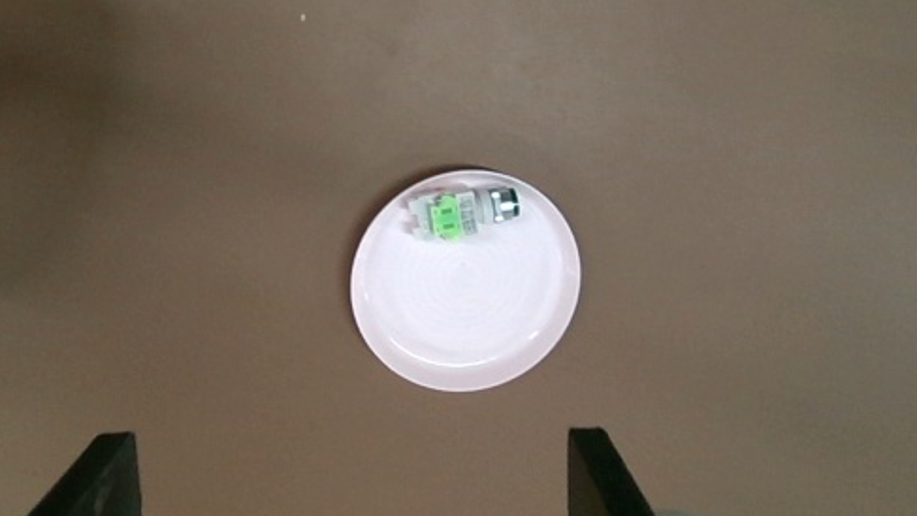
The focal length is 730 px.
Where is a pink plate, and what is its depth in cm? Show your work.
Location: (467, 328)
Opposite edges: (351, 281), (580, 281)
Apparent span = 580 − 351 = 229 px
Real span ≈ 18.7 cm
Depth = focal length × real span / apparent span = 730 × 18.7 / 229 = 59.6 cm
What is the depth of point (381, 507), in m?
0.628
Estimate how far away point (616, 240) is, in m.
0.603
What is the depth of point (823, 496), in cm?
67.9
